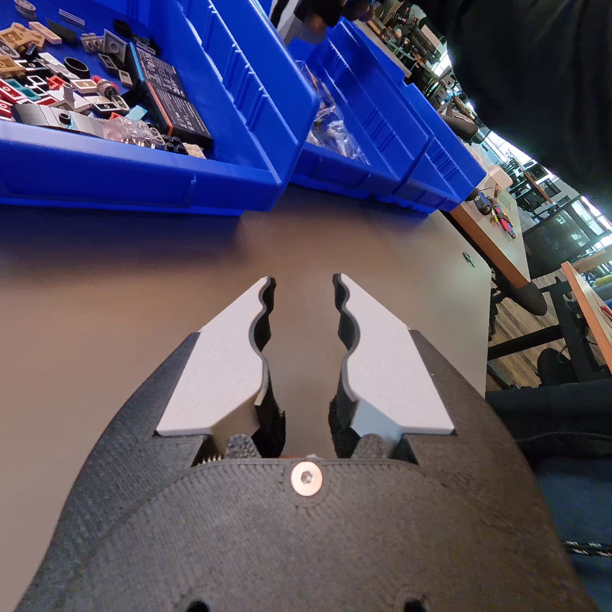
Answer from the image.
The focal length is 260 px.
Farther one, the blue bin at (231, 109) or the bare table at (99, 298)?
The blue bin
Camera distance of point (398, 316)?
Approximately 27.4 cm
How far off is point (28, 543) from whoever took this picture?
Approximately 8.8 cm
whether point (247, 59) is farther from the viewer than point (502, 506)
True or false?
True
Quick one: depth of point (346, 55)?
Approximately 36.6 cm
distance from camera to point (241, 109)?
Approximately 19.6 cm
